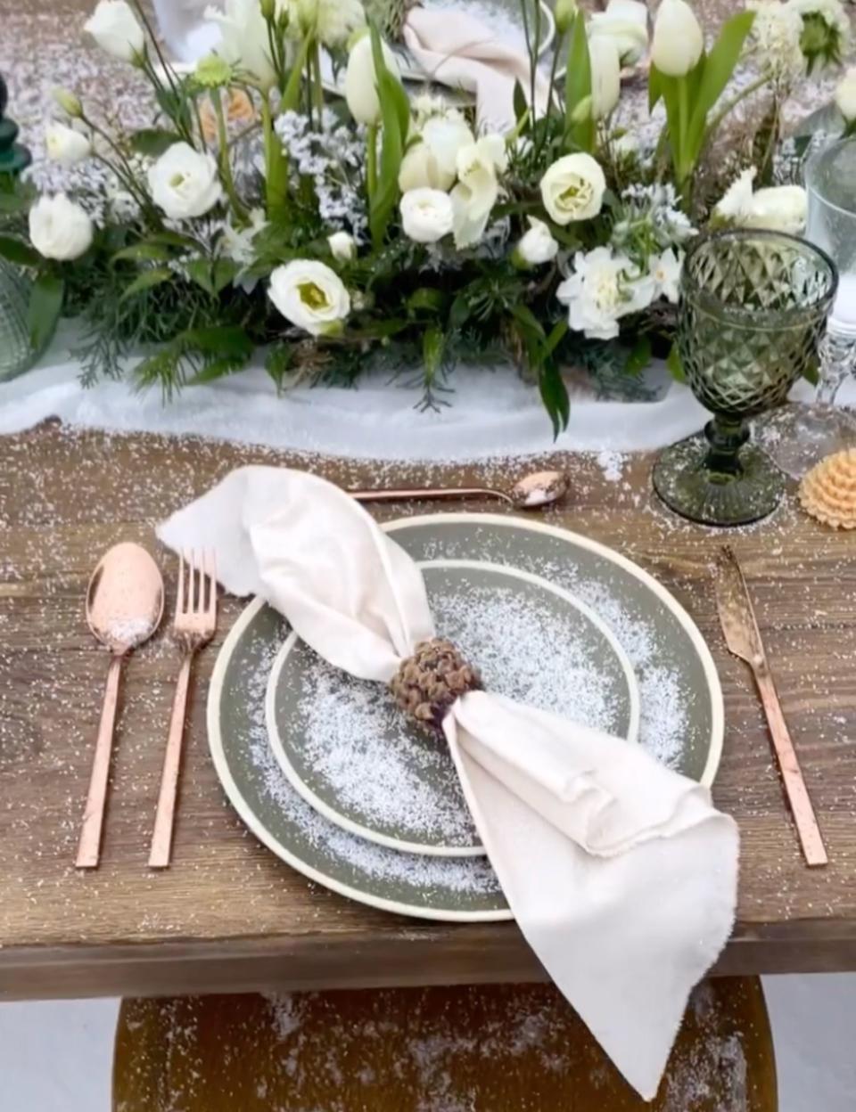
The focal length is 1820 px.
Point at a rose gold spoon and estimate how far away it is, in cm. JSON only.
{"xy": [121, 633], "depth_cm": 99.8}
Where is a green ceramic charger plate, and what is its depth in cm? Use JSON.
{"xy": [462, 878], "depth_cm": 89.4}
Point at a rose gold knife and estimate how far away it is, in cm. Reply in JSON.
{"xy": [761, 667], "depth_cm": 98.1}
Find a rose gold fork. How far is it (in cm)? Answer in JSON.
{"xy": [189, 641], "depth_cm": 99.6}
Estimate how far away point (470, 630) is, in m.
0.998
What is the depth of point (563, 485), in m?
1.088
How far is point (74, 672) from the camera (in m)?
0.989
